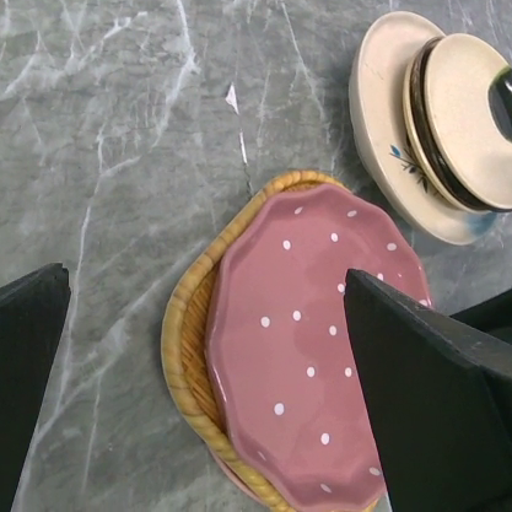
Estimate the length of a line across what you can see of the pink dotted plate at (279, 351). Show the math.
Physical span ≈ 18.8 cm
Edges: (276, 486), (347, 190)
Span in the image = √((347 - 276)² + (486 - 190)²) = 304 px
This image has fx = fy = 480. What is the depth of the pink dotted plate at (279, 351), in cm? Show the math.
Distance = focal length · physical span / span in the image = 480 · 18.8 / 304 = 29.7 cm
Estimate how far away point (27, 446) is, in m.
0.121
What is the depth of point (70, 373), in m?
0.255
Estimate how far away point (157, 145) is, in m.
0.314
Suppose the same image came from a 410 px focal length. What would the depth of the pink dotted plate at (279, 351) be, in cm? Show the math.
Distance = focal length · physical span / span in the image = 410 · 18.8 / 304 = 25.4 cm
